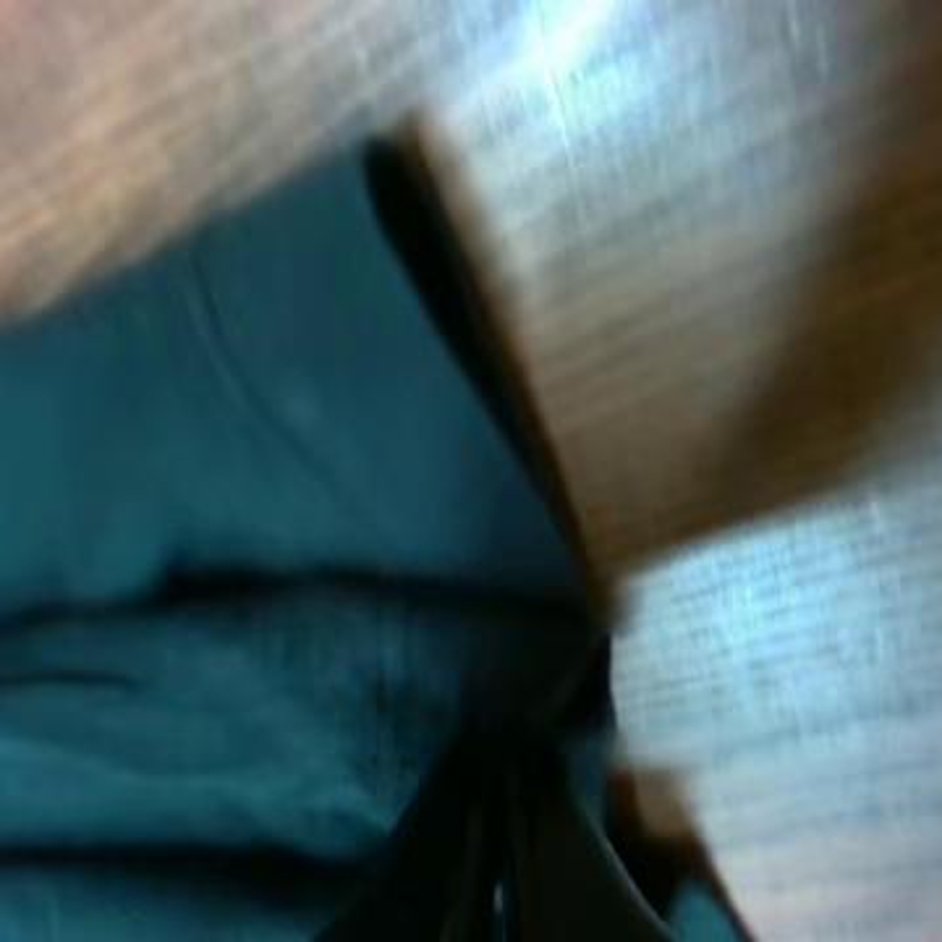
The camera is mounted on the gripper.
Question: does the tool need to go right to center on the cloth at pixel x=111, y=616
True or false?
Answer: false

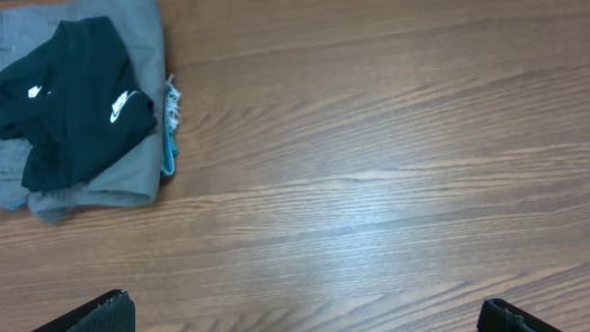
Question: does the tool need to go right to center on the logo at pixel x=117, y=105
True or false?
Answer: false

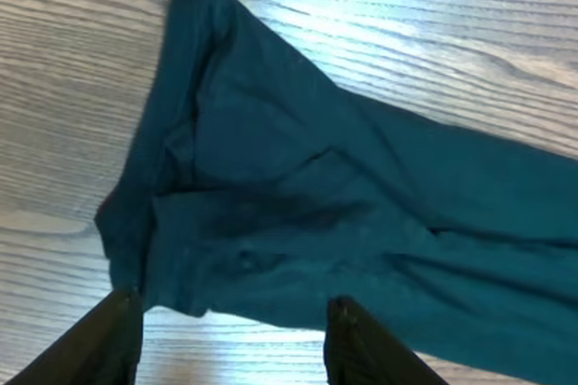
Question: does the tool need to go right to center on the cloth at pixel x=300, y=198
True or false?
Answer: true

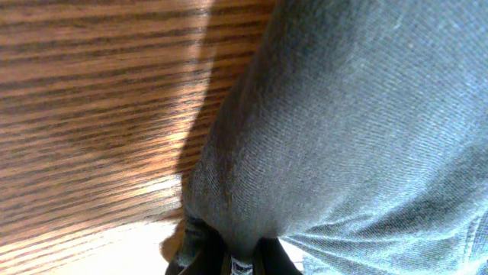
Question: does the tool need to go right to center on the cloth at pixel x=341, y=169
True or false?
Answer: true

